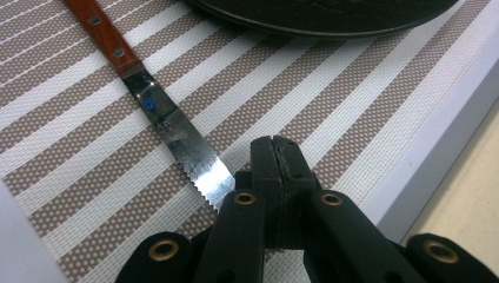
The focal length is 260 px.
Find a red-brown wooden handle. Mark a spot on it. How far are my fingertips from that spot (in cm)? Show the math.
Where the fingertips would meet: at (271, 158), depth ≈ 11.4 cm
Red-brown wooden handle: at (87, 11), depth ≈ 14.2 cm
Forward = object depth − fingertip depth = 14.2 − 11.4 = 2.8 cm
Right of the fingertips ≈ -10.0 cm
Down from the fingertips ≈ -8.0 cm
Distance = √(forward² + right² + down²) = √(2.8² + (-10.0)² + (-8.0)²) = 13.1 cm
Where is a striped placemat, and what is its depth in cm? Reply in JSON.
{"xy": [344, 96], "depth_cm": 13.2}
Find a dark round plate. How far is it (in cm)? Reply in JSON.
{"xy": [321, 19], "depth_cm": 12.8}
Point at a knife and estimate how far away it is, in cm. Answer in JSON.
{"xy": [205, 169], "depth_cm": 11.1}
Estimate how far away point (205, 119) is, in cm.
12.3
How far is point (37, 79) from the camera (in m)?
0.128
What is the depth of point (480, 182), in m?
0.113
